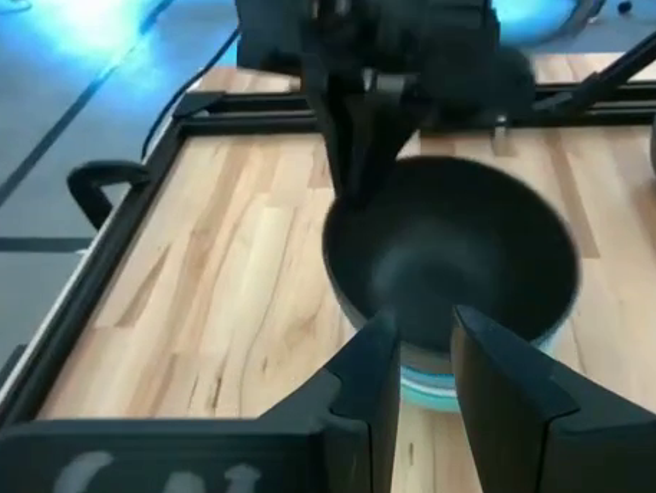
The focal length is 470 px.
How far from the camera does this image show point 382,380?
0.07 m

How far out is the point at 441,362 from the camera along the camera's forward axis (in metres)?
0.23

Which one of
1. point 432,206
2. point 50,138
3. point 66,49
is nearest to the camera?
point 432,206

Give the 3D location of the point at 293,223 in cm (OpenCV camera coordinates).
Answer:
(-3.6, -2.5, 51.7)

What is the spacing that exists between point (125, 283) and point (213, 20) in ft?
9.61

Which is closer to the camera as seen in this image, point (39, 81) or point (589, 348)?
point (589, 348)

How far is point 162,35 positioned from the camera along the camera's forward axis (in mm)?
2959

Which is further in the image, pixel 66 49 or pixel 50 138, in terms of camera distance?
pixel 66 49

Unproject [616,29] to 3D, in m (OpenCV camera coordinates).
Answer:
(1.573, -1.186, 2.358)

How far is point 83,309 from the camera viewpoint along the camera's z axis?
0.47m

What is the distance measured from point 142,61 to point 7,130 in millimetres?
770

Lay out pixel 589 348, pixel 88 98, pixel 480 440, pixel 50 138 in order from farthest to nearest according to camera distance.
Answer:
1. pixel 88 98
2. pixel 50 138
3. pixel 589 348
4. pixel 480 440

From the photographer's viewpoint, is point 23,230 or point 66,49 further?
point 66,49

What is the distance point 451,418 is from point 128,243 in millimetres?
384

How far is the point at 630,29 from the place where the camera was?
2340mm

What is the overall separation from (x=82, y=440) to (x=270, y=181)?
54.2 cm

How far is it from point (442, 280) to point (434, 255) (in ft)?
0.07

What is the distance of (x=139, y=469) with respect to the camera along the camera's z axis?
0.125ft

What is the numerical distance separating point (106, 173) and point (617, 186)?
57.8cm

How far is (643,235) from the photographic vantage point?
0.43m

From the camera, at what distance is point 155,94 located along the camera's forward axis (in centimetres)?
247.8

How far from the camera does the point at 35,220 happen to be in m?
1.94

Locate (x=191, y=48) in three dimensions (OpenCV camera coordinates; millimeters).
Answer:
(-779, -1148, 2783)
